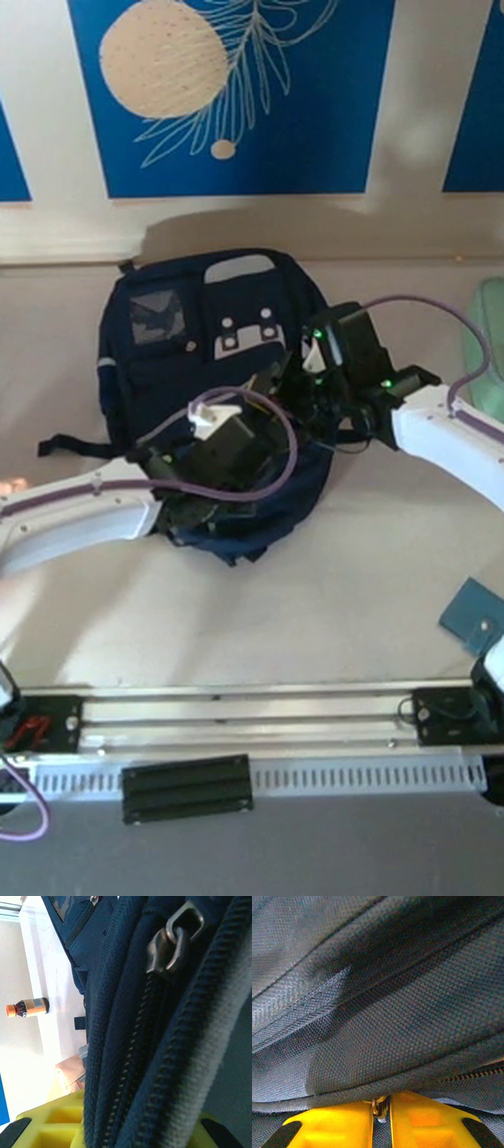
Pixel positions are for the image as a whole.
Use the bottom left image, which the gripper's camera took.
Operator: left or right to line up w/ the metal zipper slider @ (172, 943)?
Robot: Right
